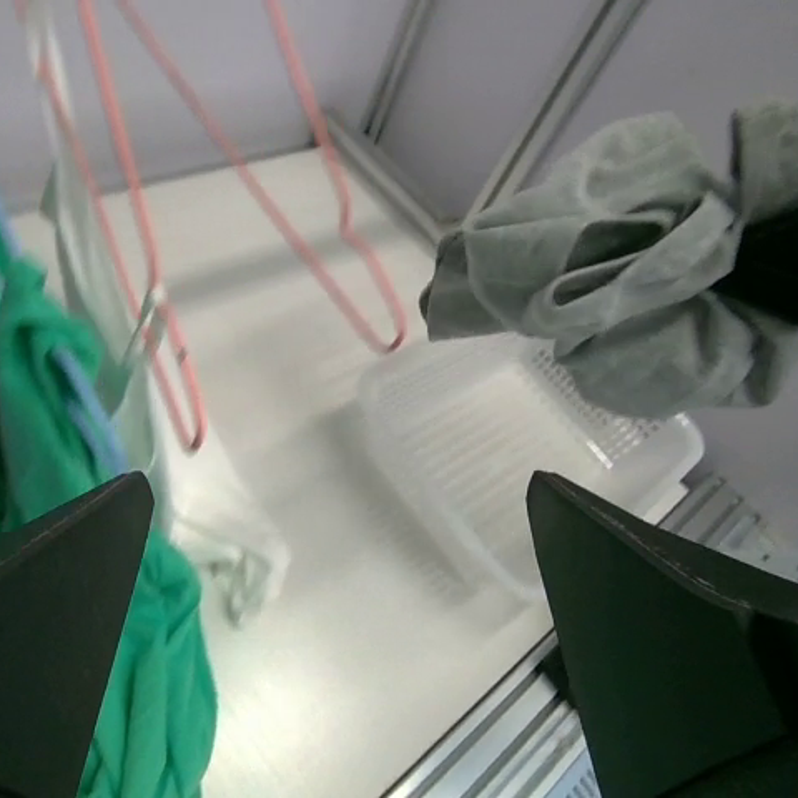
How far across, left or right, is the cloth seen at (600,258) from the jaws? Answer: 13.5 centimeters to the right
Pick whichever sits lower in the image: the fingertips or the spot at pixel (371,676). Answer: the spot at pixel (371,676)
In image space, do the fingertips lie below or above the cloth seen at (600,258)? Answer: below
